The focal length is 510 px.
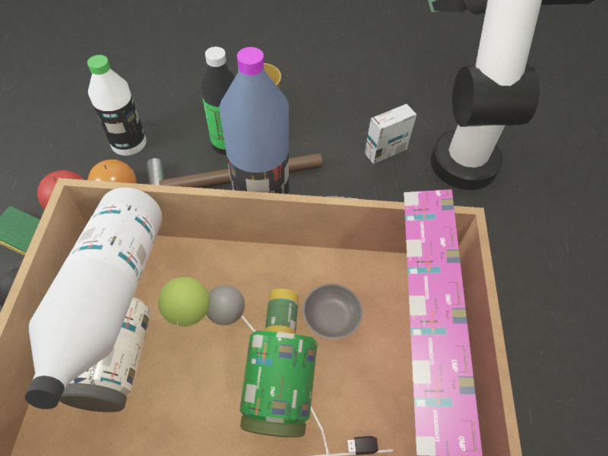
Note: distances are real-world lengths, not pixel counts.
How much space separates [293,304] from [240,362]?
10.7 centimetres

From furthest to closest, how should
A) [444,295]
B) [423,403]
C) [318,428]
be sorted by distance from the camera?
[318,428] > [444,295] > [423,403]

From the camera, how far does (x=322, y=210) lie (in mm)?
717

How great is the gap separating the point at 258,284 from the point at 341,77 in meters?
0.492

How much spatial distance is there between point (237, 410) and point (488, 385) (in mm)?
317

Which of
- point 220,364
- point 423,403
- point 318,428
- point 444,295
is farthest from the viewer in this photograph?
point 220,364

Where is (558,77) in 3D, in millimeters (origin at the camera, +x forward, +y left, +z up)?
(1042, -526, 311)

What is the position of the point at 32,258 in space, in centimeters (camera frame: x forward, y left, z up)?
(64.4, 34.7, -3.8)

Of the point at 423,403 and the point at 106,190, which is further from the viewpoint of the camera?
the point at 106,190

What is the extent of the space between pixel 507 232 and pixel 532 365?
22.1 centimetres

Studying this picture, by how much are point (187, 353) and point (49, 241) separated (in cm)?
24.0

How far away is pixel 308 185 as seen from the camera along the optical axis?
87.2cm

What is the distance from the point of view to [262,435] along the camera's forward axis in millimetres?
644

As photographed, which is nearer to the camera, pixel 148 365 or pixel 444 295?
pixel 444 295

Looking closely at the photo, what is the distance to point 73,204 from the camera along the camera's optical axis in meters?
0.740

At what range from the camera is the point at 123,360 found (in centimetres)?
62.3

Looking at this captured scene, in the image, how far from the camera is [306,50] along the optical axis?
107.0cm

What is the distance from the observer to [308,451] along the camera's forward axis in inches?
24.98

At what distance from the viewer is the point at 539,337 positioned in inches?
28.69

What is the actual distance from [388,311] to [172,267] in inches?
13.11

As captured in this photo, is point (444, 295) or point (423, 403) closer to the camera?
point (423, 403)

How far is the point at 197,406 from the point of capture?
2.170 ft

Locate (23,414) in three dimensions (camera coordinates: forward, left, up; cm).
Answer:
(64.6, 35.9, -23.9)
